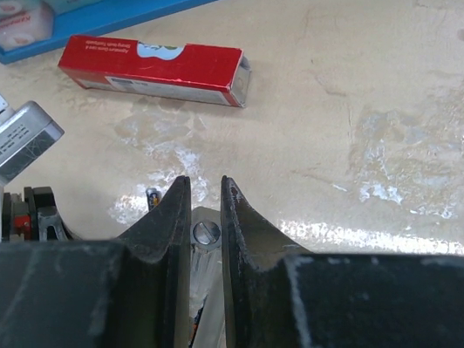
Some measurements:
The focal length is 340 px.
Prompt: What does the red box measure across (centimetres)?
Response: That'd be about 4.5 cm.

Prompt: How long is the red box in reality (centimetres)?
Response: I'd say 18.6 cm.

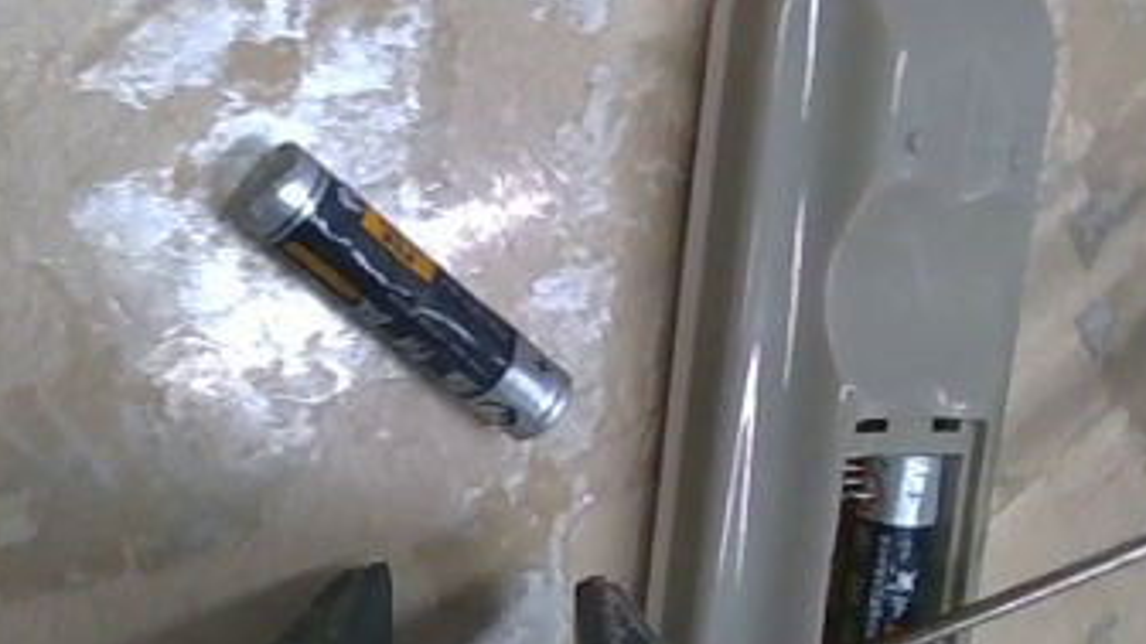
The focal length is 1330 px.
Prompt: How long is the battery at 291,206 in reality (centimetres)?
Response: I'd say 4.3 cm.

